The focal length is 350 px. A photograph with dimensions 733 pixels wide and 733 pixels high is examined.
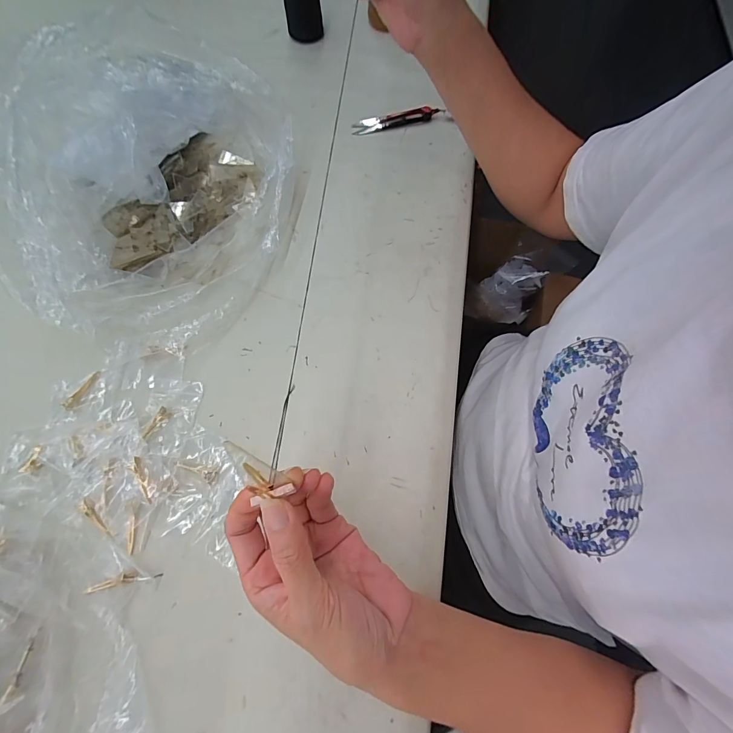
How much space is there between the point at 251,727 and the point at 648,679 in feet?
0.894

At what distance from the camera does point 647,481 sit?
0.636ft

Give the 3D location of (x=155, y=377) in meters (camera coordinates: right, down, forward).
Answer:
(-0.206, 0.011, 0.341)

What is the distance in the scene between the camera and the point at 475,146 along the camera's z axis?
1.210 feet

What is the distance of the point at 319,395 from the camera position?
33.9 centimetres

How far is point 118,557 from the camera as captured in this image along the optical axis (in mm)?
288

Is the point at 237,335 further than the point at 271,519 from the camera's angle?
Yes

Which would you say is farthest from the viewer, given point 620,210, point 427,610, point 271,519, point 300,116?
point 300,116

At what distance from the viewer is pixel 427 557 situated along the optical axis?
28.3 cm

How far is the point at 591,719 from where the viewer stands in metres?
0.223

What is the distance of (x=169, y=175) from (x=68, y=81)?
0.358 ft

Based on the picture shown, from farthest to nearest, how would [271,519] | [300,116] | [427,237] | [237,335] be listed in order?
1. [300,116]
2. [427,237]
3. [237,335]
4. [271,519]

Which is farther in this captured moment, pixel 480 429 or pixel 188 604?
pixel 480 429

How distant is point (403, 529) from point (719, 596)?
0.190 m

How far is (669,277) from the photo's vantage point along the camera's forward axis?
0.691 feet

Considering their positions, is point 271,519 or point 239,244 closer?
point 271,519

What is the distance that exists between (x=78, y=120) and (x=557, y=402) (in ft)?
1.804

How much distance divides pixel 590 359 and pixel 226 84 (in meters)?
0.447

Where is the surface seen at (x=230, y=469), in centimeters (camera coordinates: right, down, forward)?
(-12.1, 9.2, 31.0)

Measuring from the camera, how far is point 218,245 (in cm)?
39.3

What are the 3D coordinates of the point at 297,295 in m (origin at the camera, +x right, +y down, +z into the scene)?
(-0.073, -0.076, 0.371)

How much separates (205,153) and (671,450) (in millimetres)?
544

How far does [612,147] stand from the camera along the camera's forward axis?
0.292 m
